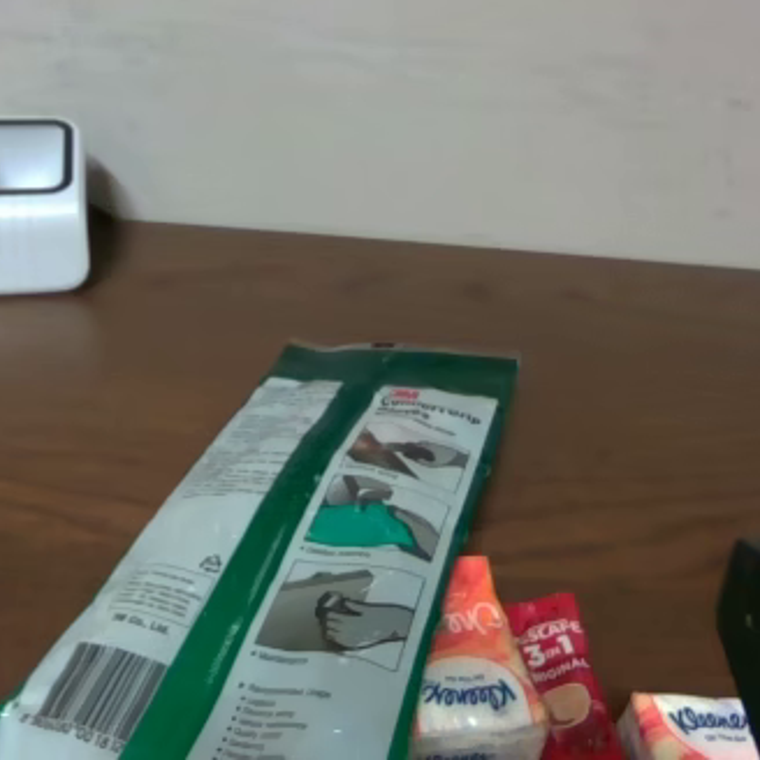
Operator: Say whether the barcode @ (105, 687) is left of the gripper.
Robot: Yes
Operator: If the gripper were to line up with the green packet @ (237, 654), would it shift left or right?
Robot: Left
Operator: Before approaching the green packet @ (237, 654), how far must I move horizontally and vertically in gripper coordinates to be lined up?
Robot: Left by 1 inch, then down by 5 inches
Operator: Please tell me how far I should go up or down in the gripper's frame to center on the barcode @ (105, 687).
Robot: Down by 5 inches
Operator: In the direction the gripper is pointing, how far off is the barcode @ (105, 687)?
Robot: 4 inches
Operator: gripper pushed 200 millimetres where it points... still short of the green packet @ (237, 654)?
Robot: No
